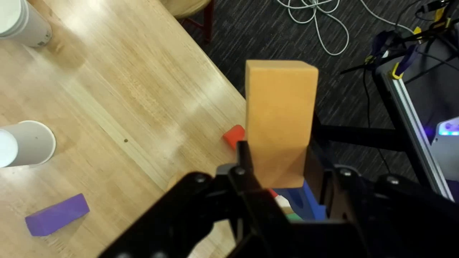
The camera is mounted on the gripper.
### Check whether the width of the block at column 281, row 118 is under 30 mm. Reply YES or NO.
NO

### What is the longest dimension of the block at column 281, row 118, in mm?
About 82 mm

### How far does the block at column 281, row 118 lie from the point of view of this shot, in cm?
About 15.8 cm

